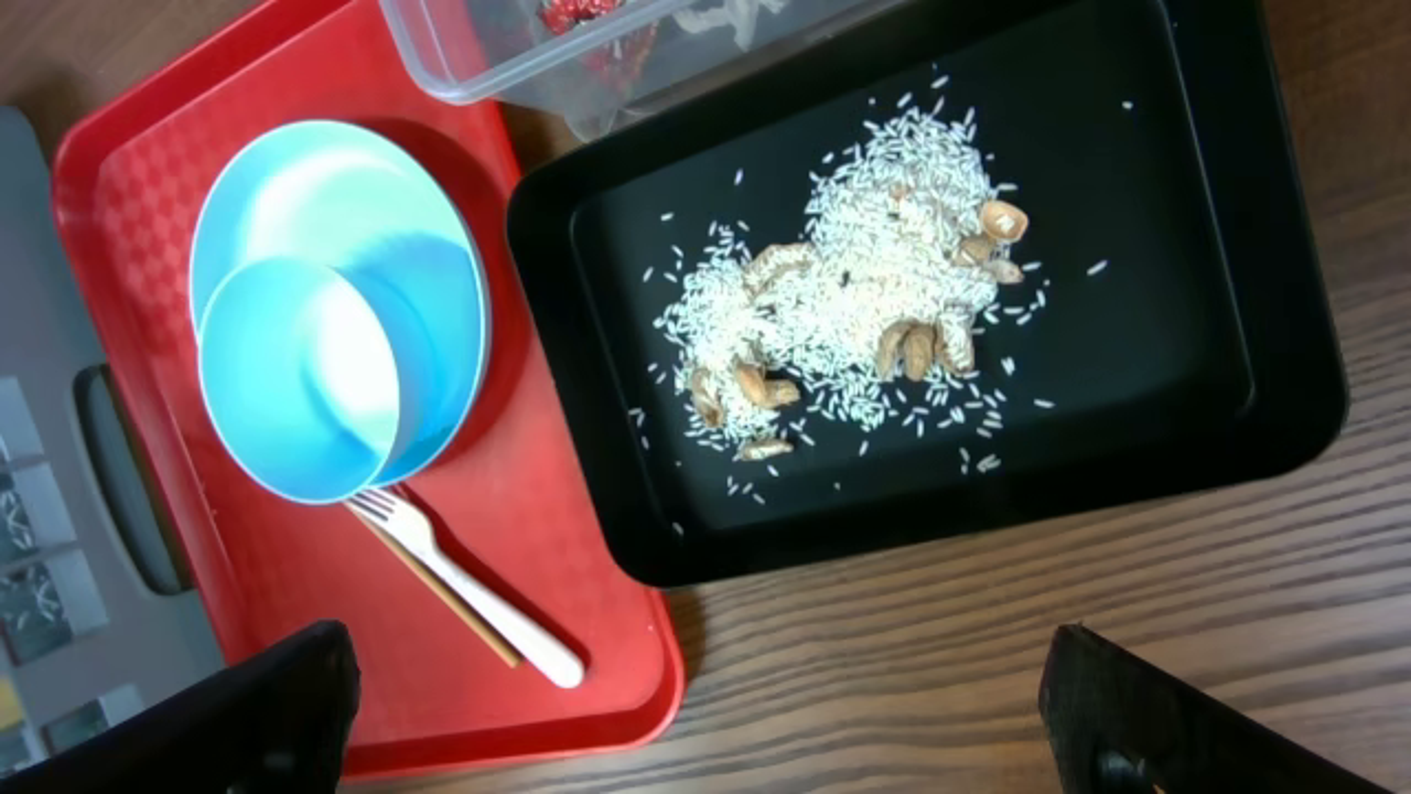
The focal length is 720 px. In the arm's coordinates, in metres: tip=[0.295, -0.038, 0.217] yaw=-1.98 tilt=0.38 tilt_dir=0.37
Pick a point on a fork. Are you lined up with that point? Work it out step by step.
Fork: at (380, 506)
Spot straight below the gripper: (843, 397)
Offset right in the picture ≈ -0.245 m
Offset up in the picture ≈ -0.073 m
Picture right, in the arm's axes = (cos(yaw), sin(yaw)) = (cos(-1.98), sin(-1.98)) = (-0.398, -0.917)
Picture up, in the arm's axes = (-sin(yaw), cos(yaw)) = (0.917, -0.398)
Move = offset right · picture right + offset up · picture up = -0.245 · (-0.398, -0.917) + (-0.073) · (0.917, -0.398) = (0.031, 0.254) m
Goal = tip + move = (0.295, -0.038) + (0.031, 0.254) = (0.326, 0.216) m
Distance to move = √(0.031² + 0.254²) = 0.256 m
Lined up (within 0.02 m)? 0.256 ≥ 0.02, so no
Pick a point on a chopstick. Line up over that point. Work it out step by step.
Chopstick: at (453, 603)
Spot straight below the gripper: (843, 397)
Offset right in the picture ≈ -0.204 m
Offset up in the picture ≈ -0.123 m
Picture right, in the arm's axes = (cos(yaw), sin(yaw)) = (cos(-1.98), sin(-1.98)) = (-0.398, -0.917)
Picture up, in the arm's axes = (-sin(yaw), cos(yaw)) = (0.917, -0.398)
Move = offset right · picture right + offset up · picture up = -0.204 · (-0.398, -0.917) + (-0.123) · (0.917, -0.398) = (-0.032, 0.236) m
Goal = tip + move = (0.295, -0.038) + (-0.032, 0.236) = (0.263, 0.198) m
Distance to move = √((-0.032)² + 0.236²) = 0.238 m
Lined up before moving (within 0.02 m)? 0.238 ≥ 0.02, so no
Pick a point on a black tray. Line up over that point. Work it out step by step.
Black tray: at (1178, 349)
Spot straight below the gripper: (843, 397)
Offset right in the picture ≈ 0.125 m
Offset up in the picture ≈ 0.025 m
Picture right, in the arm's axes = (cos(yaw), sin(yaw)) = (cos(-1.98), sin(-1.98)) = (-0.398, -0.917)
Picture up, in the arm's axes = (-sin(yaw), cos(yaw)) = (0.917, -0.398)
Move = offset right · picture right + offset up · picture up = 0.125 · (-0.398, -0.917) + 0.025 · (0.917, -0.398) = (-0.027, -0.125) m
Goal = tip + move = (0.295, -0.038) + (-0.027, -0.125) = (0.268, -0.163) m
Distance to move = √((-0.027)² + (-0.125)²) = 0.128 m
Lined up before moving (within 0.02 m)? 0.128 ≥ 0.02, so no
